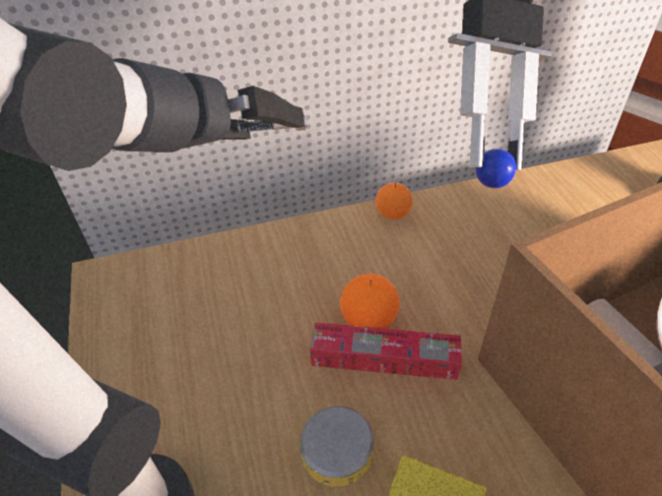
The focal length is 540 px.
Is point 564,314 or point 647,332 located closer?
point 564,314

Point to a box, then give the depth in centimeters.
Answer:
(386, 350), 69.2 centimeters

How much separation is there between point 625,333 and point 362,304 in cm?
33.3

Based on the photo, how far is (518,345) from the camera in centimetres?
62.0

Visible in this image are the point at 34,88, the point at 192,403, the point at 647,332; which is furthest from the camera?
the point at 647,332

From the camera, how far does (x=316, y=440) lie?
61.6 cm

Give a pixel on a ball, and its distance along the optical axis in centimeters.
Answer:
(496, 168), 55.4 centimeters

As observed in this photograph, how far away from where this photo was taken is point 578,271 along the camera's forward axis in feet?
2.181

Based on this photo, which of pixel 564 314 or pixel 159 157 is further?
pixel 159 157

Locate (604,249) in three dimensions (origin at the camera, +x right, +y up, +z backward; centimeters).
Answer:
(34.2, -0.2, -65.8)

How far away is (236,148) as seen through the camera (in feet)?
3.267

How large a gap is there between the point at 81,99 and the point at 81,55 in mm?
26

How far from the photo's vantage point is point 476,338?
0.749m

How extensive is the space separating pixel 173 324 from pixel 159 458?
0.707ft

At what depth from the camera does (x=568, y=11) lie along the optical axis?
3.253 feet

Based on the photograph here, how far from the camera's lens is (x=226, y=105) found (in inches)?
18.60

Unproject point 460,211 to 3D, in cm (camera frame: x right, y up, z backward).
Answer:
(22.7, 6.5, -93.9)

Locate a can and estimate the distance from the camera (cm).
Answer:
(337, 446), 61.0 cm

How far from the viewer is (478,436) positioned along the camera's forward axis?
2.124ft

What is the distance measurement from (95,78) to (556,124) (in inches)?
41.96
